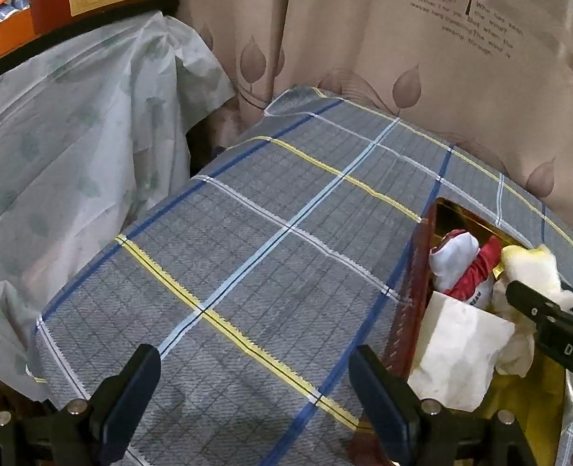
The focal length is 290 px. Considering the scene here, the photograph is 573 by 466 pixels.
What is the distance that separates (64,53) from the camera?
1.145 ft

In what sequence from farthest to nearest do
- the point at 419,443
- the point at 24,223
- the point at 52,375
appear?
the point at 24,223 → the point at 52,375 → the point at 419,443

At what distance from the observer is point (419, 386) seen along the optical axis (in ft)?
0.509

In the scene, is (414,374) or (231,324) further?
(231,324)

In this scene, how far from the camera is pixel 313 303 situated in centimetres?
21.6

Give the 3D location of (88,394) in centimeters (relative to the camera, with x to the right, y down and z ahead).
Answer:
(-13.3, 10.8, 13.9)

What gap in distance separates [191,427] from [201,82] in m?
0.730

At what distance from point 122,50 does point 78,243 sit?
0.451 metres

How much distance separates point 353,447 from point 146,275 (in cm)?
20.1

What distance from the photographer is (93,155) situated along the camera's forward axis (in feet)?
1.681

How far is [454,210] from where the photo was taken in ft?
0.819

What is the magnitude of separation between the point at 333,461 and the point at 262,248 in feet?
0.574

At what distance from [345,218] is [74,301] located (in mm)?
260

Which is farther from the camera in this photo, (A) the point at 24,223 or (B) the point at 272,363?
(A) the point at 24,223

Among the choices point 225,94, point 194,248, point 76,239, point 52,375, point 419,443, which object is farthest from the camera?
point 225,94

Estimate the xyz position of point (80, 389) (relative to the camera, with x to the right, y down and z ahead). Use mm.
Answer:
(-142, 106, 140)

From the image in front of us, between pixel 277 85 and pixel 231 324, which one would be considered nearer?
pixel 231 324

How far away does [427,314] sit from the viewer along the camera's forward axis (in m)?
0.165

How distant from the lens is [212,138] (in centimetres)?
79.2

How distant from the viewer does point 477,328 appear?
0.156 meters

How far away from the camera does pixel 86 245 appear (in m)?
0.541

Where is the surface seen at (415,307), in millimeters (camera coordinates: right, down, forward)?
(89, 48, 178)

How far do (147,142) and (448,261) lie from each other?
2.207 ft
